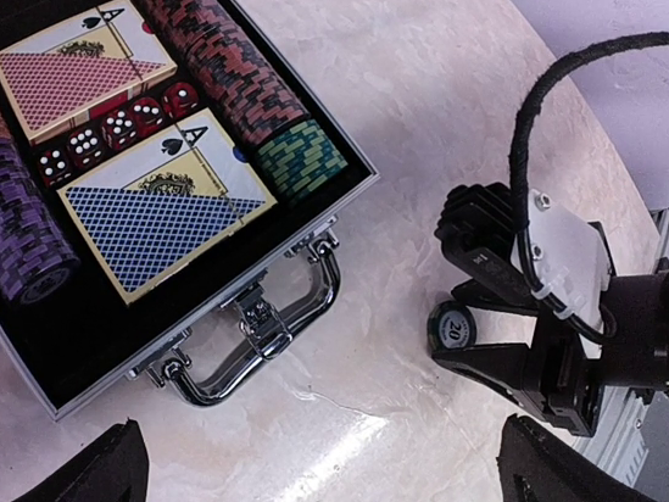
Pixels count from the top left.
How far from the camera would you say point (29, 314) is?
About 14.9 centimeters.
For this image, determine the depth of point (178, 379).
Looks like 17.2 centimeters.
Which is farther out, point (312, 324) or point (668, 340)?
I'd go with point (312, 324).
